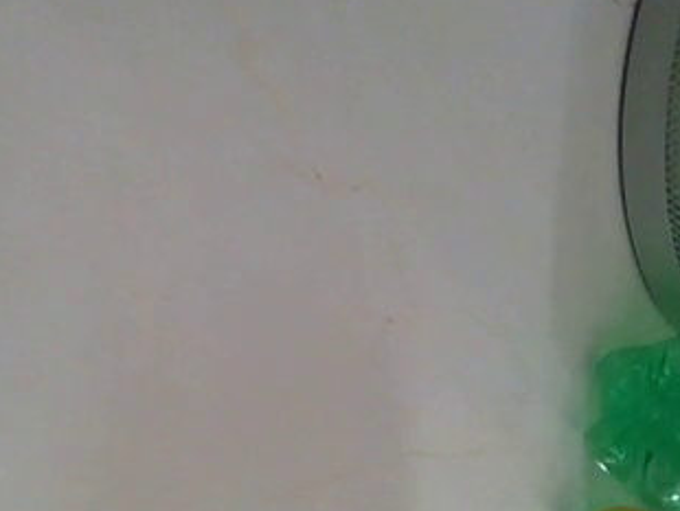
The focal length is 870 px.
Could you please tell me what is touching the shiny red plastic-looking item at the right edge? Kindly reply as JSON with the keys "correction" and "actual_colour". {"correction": "The shiny plastic-looking item at the right edge is not red.", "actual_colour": "green"}
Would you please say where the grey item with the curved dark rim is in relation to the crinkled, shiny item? The grey item with the curved dark rim is just above the crinkled, shiny item, at the right side of the photo.
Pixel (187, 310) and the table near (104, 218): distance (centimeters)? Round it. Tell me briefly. Approximately 3 centimetres.
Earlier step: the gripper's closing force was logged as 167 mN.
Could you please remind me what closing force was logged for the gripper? It was 167 mN.
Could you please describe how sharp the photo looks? The photo looks rather soft and slightly blurry, with little fine detail.
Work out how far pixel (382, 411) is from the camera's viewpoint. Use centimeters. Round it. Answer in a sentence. I'd estimate 26 centimetres.
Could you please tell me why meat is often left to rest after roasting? Resting lets the juices settle, so the meat loses less of them when it is carved.
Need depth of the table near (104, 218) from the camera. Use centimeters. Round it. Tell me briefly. 20 centimetres.
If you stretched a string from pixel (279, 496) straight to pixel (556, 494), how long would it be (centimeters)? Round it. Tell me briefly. 13 centimetres
